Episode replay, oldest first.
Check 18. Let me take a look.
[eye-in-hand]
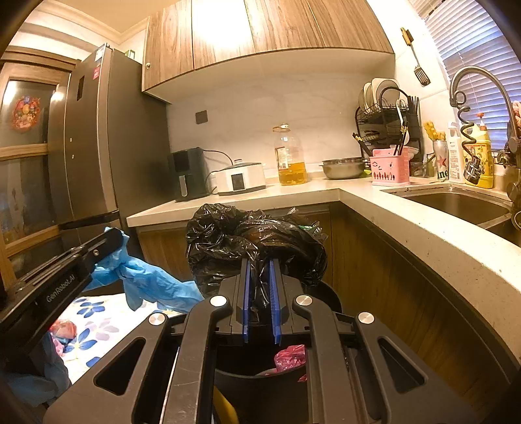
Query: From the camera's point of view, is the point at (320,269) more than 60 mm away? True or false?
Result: True
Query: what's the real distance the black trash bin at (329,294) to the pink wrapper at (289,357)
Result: About 191 mm
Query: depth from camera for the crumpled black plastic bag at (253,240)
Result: About 121 mm
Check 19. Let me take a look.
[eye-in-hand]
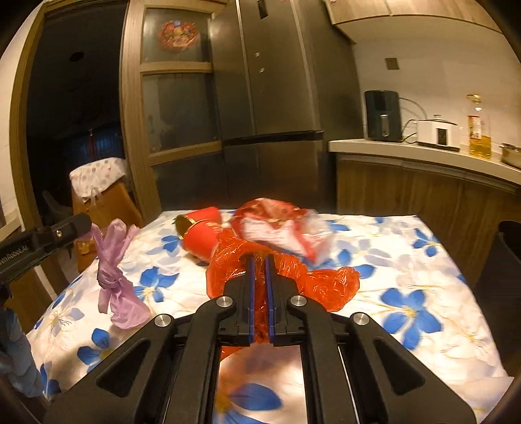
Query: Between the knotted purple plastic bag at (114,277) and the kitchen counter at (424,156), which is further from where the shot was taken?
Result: The kitchen counter
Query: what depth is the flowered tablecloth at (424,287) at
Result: About 201 mm
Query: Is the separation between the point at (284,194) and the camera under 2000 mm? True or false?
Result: True
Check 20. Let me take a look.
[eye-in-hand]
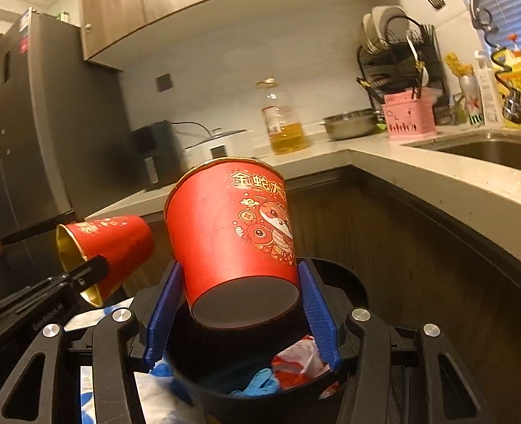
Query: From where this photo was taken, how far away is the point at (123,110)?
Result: About 1196 mm
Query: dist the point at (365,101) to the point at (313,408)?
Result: About 1341 mm
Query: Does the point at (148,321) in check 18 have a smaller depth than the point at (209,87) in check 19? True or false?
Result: True
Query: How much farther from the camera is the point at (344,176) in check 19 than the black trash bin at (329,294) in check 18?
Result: 608 mm
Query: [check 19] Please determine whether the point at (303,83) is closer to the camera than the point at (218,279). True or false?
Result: False
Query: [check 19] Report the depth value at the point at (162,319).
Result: About 64 mm
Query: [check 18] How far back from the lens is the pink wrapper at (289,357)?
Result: About 330 mm
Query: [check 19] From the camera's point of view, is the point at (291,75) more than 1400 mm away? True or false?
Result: False
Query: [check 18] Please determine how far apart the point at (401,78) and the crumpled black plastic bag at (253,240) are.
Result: About 1297 mm
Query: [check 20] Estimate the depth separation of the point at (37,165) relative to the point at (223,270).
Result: About 550 mm
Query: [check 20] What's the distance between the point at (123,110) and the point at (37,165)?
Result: About 683 mm
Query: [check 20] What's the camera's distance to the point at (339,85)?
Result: About 1148 mm
